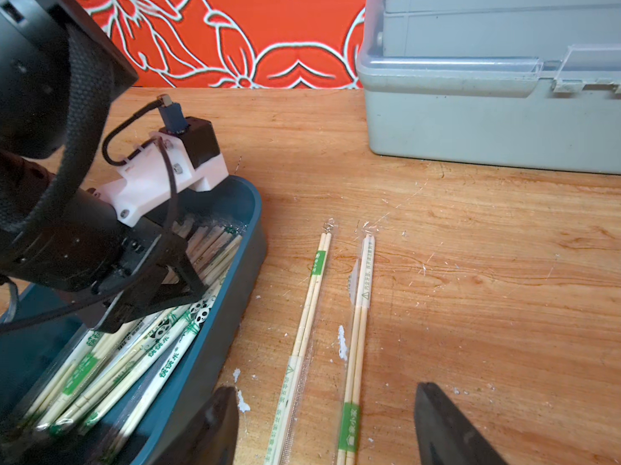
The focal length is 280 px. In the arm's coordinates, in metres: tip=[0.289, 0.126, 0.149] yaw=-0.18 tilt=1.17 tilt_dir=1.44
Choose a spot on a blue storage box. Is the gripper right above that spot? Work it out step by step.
Blue storage box: pixel (5, 364)
Going straight down, the gripper lands at: (346, 450)
Error right in the picture ≈ -0.254 m
Error up in the picture ≈ 0.045 m
Picture right, in the arm's axes = (cos(yaw), sin(yaw)) = (cos(-0.18), sin(-0.18)) = (0.984, -0.179)
Picture up, in the arm's axes = (-sin(yaw), cos(yaw)) = (0.179, 0.984)
Move = error right × picture right + error up × picture up = -0.254 × (0.984, -0.179) + 0.045 × (0.179, 0.984) = (-0.242, 0.090) m
Goal = tip + move = (0.289, 0.126) + (-0.242, 0.090) = (0.047, 0.216) m
Length of the move = √((-0.242)² + 0.090²) = 0.258 m
Lined up (within 0.02 m)? 0.258 ≥ 0.02, so no
